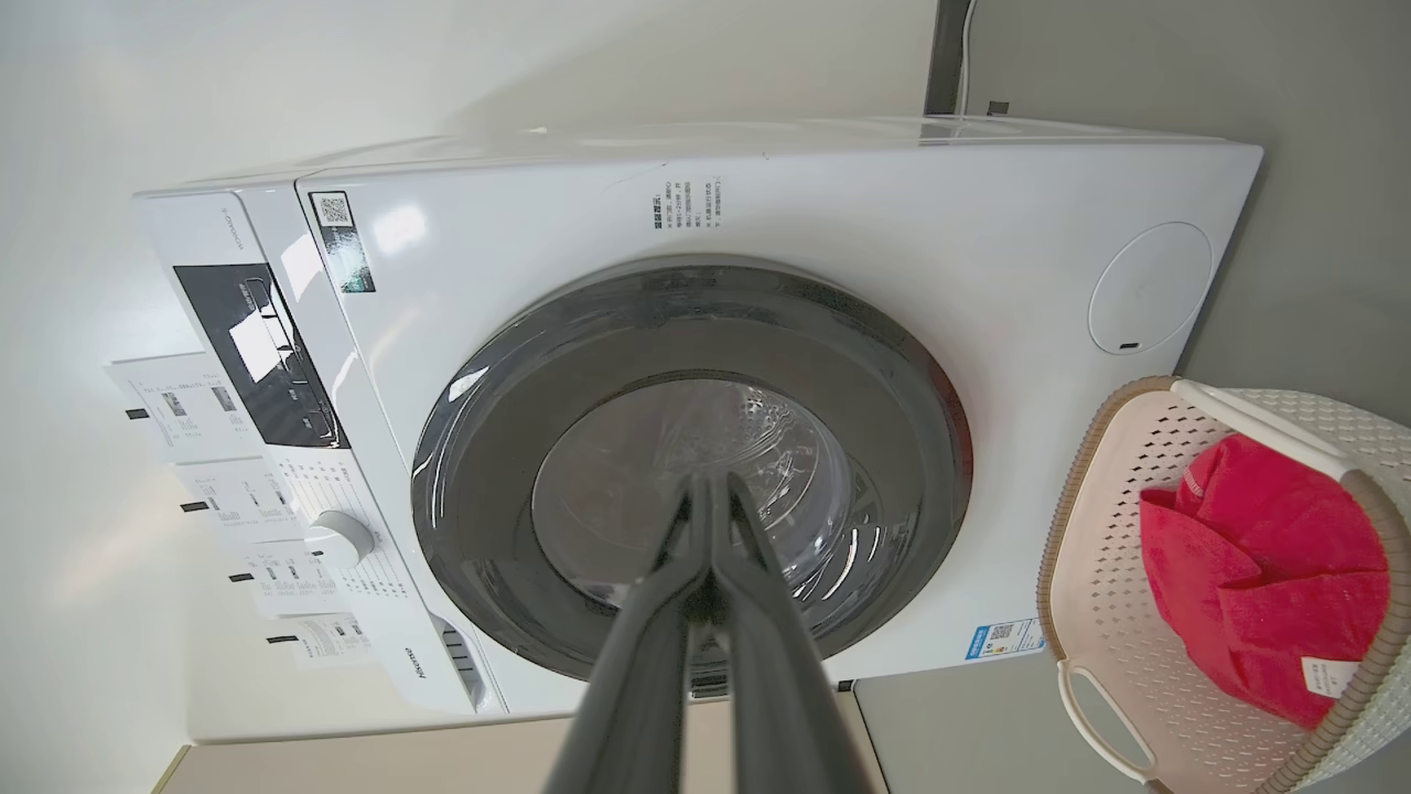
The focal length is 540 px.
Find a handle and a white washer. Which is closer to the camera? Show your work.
Handle: pixel (1251, 420), depth: about 32.0 cm
White washer: pixel (864, 274), depth: about 40.5 cm
Compare the depths: 32.0 < 40.5
Answer: handle
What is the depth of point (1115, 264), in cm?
41.8
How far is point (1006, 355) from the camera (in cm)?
45.0
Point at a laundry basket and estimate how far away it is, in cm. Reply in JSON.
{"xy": [1221, 748], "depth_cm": 39.8}
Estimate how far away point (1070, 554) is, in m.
0.488
